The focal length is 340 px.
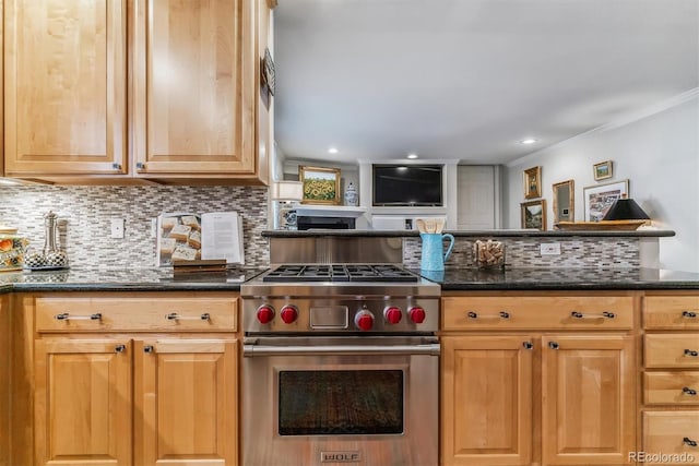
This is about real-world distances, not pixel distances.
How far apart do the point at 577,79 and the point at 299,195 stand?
260 cm

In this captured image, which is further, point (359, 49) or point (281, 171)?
point (281, 171)

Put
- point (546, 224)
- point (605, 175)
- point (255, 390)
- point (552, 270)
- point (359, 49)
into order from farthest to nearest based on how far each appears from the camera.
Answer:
1. point (546, 224)
2. point (605, 175)
3. point (359, 49)
4. point (552, 270)
5. point (255, 390)

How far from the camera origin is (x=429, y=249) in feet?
5.74

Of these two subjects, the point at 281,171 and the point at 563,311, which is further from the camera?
the point at 281,171

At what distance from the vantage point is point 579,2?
1.92 m

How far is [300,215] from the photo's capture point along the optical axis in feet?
19.3

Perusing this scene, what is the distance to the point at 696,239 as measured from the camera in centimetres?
309

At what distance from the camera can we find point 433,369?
51.9 inches

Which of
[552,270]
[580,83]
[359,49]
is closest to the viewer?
[552,270]

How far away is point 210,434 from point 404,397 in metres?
0.77

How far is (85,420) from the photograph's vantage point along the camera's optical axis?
1.30 m

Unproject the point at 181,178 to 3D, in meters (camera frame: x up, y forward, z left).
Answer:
(0.26, 1.58, 0.78)

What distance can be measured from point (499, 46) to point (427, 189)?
154 inches

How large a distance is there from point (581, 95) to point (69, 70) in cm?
396

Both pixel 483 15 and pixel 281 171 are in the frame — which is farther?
pixel 281 171

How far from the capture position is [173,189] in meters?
1.86

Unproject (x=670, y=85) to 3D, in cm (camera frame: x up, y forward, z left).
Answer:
(131, 300, -285)

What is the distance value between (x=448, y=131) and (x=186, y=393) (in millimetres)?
4175

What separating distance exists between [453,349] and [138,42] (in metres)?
1.91

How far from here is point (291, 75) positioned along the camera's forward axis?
9.23 feet

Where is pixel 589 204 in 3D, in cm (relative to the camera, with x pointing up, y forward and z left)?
(37, 446, -316)

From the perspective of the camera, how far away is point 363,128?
4.31 metres
